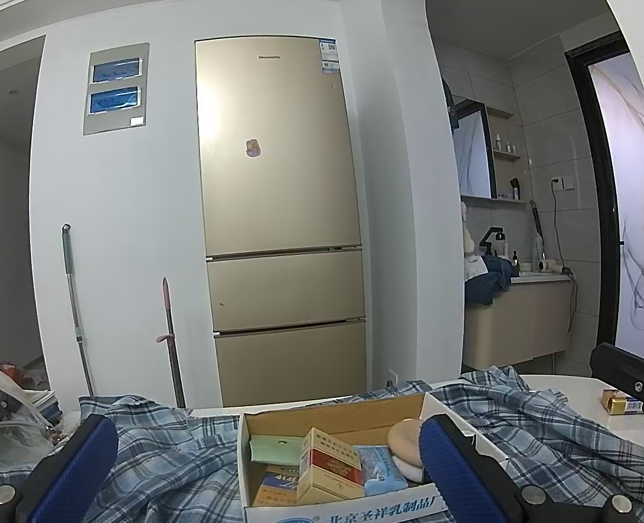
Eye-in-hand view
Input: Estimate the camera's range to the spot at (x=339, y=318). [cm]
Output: 123
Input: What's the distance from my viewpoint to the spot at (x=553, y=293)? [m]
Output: 1.56
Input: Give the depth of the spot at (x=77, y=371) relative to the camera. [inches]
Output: 56
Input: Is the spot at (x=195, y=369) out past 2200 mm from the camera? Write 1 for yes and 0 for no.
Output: 0
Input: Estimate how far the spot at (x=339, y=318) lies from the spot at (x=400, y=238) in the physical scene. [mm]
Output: 495
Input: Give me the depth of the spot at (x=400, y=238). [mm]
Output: 1516
